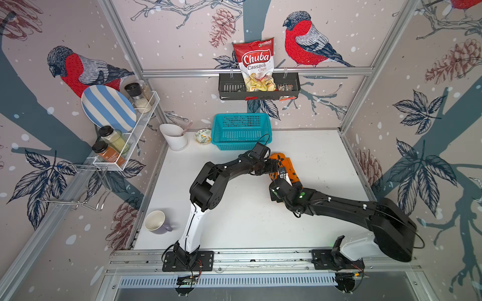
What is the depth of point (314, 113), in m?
1.215
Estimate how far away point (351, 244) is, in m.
0.590
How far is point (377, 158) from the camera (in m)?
0.959
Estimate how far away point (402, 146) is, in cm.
80.4
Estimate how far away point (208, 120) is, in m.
1.233
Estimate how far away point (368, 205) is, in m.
0.475
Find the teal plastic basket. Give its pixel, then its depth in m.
(230, 131), 1.235 m
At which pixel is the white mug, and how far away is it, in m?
(154, 223), 0.819 m
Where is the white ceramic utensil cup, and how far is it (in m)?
(174, 135), 1.108 m
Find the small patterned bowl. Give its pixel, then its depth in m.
(203, 137), 1.187 m
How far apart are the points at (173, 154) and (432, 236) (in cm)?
126.3
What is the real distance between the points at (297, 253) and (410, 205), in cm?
51.8
